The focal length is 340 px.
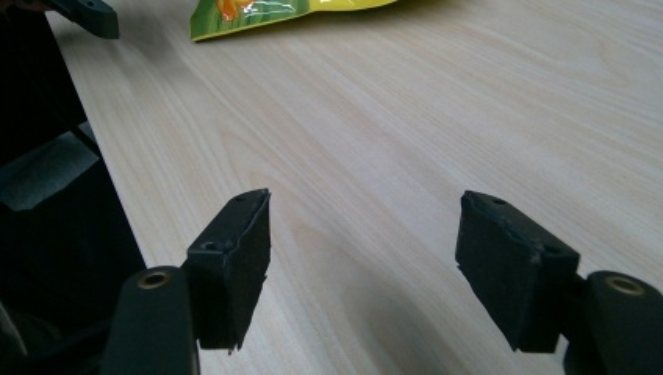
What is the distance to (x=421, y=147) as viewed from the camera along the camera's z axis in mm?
167

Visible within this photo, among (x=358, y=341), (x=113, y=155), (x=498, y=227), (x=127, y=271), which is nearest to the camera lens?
(x=498, y=227)

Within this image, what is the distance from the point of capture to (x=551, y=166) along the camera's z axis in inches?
5.75

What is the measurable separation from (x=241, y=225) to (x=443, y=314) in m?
0.088

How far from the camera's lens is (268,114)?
0.203 m

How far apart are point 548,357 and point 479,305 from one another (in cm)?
3.4

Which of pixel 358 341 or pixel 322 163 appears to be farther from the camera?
pixel 322 163

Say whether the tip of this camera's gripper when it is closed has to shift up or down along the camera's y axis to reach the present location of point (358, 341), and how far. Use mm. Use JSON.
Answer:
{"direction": "down", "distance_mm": 52}

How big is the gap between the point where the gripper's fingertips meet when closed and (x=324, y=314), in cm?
5.2

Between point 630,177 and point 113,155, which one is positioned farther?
point 113,155

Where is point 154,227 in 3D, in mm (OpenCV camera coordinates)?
(-93, 21, 179)

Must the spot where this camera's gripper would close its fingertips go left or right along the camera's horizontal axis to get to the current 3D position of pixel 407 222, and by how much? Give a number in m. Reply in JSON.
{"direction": "right", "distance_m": 0.024}

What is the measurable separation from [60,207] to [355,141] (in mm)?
318

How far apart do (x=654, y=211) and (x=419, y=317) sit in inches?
3.84

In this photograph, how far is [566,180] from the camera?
0.141 metres

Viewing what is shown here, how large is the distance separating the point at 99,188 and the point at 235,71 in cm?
20.5

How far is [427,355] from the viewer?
12.1 centimetres

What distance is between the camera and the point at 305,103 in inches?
7.91

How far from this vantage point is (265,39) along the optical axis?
24.5 cm

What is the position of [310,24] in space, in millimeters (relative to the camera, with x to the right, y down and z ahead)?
(-15, -116, 242)

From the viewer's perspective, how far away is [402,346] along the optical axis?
12.4 centimetres

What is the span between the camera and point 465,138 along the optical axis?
0.163 m

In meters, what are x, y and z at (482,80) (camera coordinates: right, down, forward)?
(0.080, -0.057, 0.180)

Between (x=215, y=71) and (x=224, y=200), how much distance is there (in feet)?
0.366

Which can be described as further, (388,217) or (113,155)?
(113,155)

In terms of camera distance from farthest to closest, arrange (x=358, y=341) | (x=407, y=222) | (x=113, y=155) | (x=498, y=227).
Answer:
1. (x=113, y=155)
2. (x=407, y=222)
3. (x=358, y=341)
4. (x=498, y=227)

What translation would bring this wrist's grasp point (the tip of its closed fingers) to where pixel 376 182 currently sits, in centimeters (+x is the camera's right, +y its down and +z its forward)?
(1.3, -0.9, 5.0)
